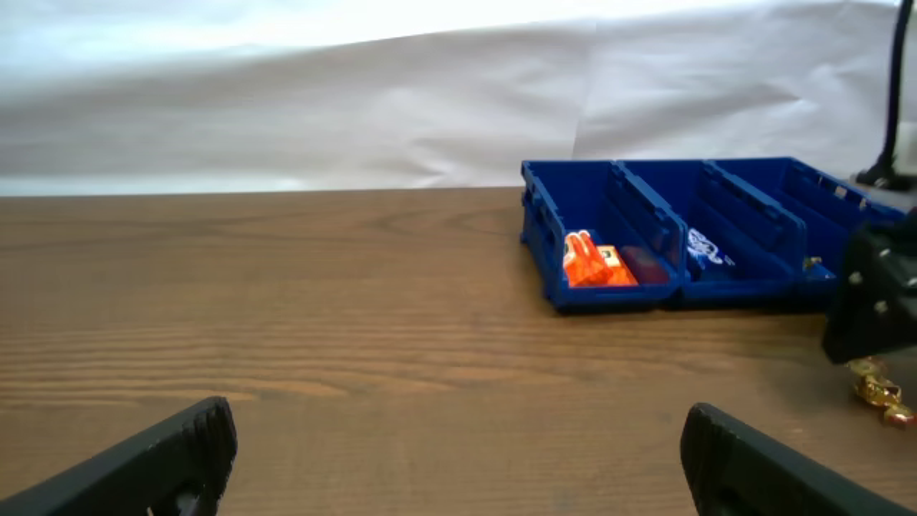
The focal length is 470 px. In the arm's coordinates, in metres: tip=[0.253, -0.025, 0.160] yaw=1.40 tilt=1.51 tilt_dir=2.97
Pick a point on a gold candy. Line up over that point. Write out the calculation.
Gold candy: at (877, 390)
Spot straight below the gripper: below the picture
Gap right in the picture ≈ 0.279 m
Gap up in the picture ≈ 0.175 m
Picture right, in the arm's axes = (cos(yaw), sin(yaw)) = (cos(1.40), sin(1.40)) = (0.170, 0.985)
Picture up, in the arm's axes = (-sin(yaw), cos(yaw)) = (-0.985, 0.170)
Move = gap right × picture right + gap up × picture up = 0.279 × (0.170, 0.985) + 0.175 × (-0.985, 0.170) = (-0.125, 0.305) m
Target = tip + move = (0.253, -0.025) + (-0.125, 0.305) = (0.128, 0.280) m
Distance to move = √((-0.125)² + 0.305²) = 0.330 m
Lined up before the move (within 0.02 m)? 0.330 ≥ 0.02, so no
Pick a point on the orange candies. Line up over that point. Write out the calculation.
Orange candies: at (595, 265)
Spot straight below the gripper: below the picture
Gap right in the picture ≈ 0.108 m
Gap up in the picture ≈ 0.276 m
Picture right, in the arm's axes = (cos(yaw), sin(yaw)) = (cos(1.40), sin(1.40)) = (0.170, 0.985)
Picture up, in the arm's axes = (-sin(yaw), cos(yaw)) = (-0.985, 0.170)
Move = gap right × picture right + gap up × picture up = 0.108 × (0.170, 0.985) + 0.276 × (-0.985, 0.170) = (-0.254, 0.153) m
Target = tip + move = (0.253, -0.025) + (-0.254, 0.153) = (-0.001, 0.128) m
Distance to move = √((-0.254)² + 0.153²) = 0.297 m
Lined up before the move (within 0.02 m)? 0.297 ≥ 0.02, so no
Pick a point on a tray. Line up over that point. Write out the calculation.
Tray: at (538, 215)
Spot straight below the gripper: below the picture
Gap right in the picture ≈ 0.062 m
Gap up in the picture ≈ 0.319 m
Picture right, in the arm's axes = (cos(yaw), sin(yaw)) = (cos(1.40), sin(1.40)) = (0.170, 0.985)
Picture up, in the arm's axes = (-sin(yaw), cos(yaw)) = (-0.985, 0.170)
Move = gap right × picture right + gap up × picture up = 0.062 × (0.170, 0.985) + 0.319 × (-0.985, 0.170) = (-0.304, 0.115) m
Target = tip + move = (0.253, -0.025) + (-0.304, 0.115) = (-0.051, 0.090) m
Distance to move = √((-0.304)² + 0.115²) = 0.325 m
Lined up before the move (within 0.02 m)? 0.325 ≥ 0.02, so no
